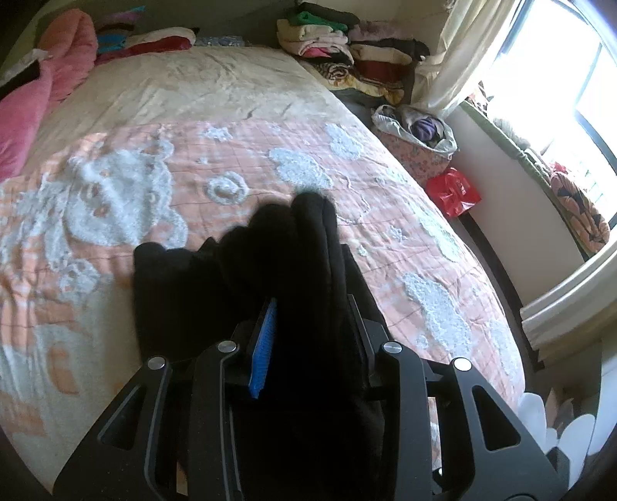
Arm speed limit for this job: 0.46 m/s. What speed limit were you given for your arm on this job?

My arm speed limit for this job is 0.46 m/s.

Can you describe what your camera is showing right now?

I see a bed with a pink and pale blue patterned cover and a heap of dark fabric near my black gripper. Behind it are pillows and a stack of folded textiles, with a basket and a shiny red bag on the right. Daylight comes through a window with pale curtains.

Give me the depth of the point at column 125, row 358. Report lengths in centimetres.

Somewhere near 15.6 cm.

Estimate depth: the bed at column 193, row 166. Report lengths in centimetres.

32.7 cm or so.

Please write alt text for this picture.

A black gripper over dark fabric on a patterned bed in a sunlit bedroom.

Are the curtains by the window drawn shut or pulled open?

They are pulled open, letting daylight in.

